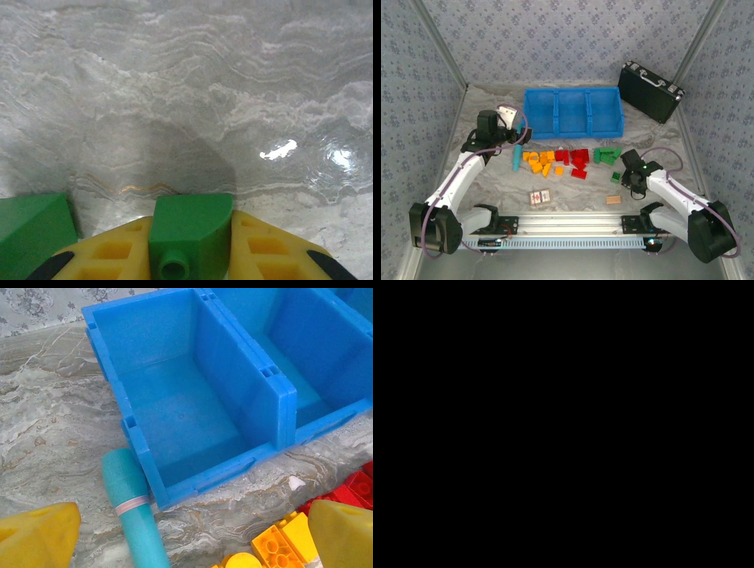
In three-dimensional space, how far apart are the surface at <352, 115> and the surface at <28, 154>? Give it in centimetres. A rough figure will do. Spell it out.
Thirteen centimetres
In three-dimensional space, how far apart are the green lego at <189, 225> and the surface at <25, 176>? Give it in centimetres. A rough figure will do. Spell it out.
Eight centimetres
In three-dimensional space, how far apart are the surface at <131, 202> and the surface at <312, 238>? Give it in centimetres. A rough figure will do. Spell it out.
Eight centimetres
